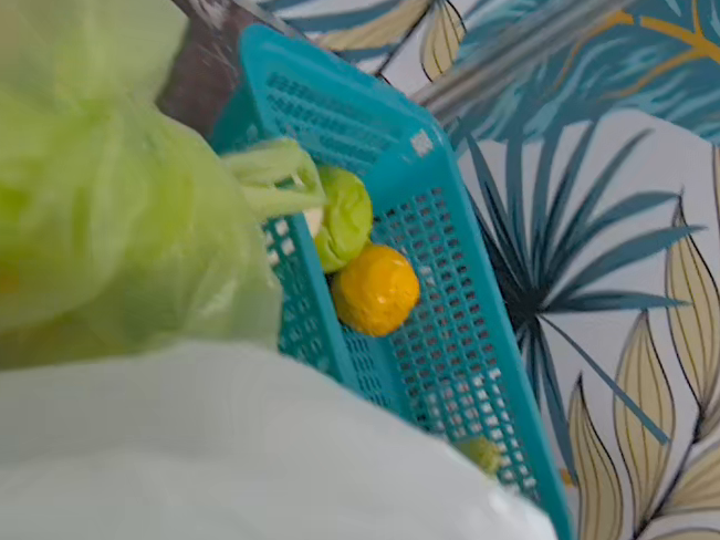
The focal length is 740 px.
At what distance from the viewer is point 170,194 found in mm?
272

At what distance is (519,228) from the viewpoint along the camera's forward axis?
90.8 cm

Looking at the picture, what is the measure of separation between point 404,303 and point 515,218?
1.235 ft

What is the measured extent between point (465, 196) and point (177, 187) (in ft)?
1.252

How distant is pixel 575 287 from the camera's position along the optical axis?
862 millimetres

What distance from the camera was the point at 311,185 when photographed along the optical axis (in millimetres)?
404

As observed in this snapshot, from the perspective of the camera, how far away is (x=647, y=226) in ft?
2.723

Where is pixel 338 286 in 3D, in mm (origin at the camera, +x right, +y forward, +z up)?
(-17, 571, -15)

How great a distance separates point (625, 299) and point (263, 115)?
21.61 inches

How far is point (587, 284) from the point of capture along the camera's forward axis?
2.803ft

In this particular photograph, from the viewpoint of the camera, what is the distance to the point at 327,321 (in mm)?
386

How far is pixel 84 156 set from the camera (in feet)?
0.826

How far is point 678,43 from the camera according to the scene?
84.5cm

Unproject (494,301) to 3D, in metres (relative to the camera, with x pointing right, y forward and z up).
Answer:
(0.106, 0.599, -0.028)

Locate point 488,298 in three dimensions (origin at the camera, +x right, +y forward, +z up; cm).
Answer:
(10.1, 60.2, -2.5)
